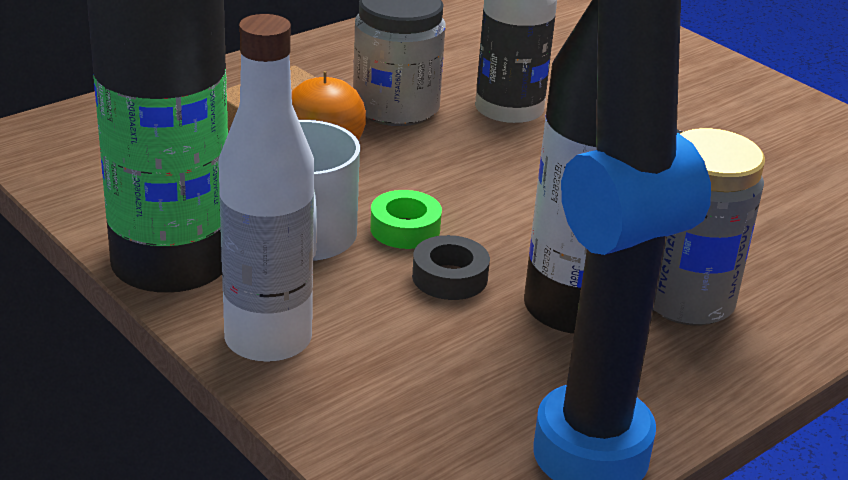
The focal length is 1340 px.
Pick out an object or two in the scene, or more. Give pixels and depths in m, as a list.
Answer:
- bottle (266, 204): 0.825 m

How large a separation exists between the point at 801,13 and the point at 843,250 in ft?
9.032

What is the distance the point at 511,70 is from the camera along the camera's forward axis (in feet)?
3.819

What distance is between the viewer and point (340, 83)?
1.102 meters

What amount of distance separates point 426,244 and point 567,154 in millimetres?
161

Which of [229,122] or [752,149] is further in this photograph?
[229,122]

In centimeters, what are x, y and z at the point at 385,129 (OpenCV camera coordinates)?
(-3.4, -9.7, 116.9)

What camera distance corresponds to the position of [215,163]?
36.16 inches

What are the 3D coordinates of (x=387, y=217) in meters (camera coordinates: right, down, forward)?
(-0.028, -0.017, 1.015)

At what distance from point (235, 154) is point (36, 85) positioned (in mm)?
631

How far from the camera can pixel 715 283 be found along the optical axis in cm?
92.8

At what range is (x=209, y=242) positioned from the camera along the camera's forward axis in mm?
946

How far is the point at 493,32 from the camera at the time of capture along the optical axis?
1.154 meters

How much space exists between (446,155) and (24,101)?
495 mm

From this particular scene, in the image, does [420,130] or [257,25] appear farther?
[420,130]

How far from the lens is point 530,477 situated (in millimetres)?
815

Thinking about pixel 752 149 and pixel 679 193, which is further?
pixel 752 149

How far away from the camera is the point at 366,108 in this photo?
46.05 inches
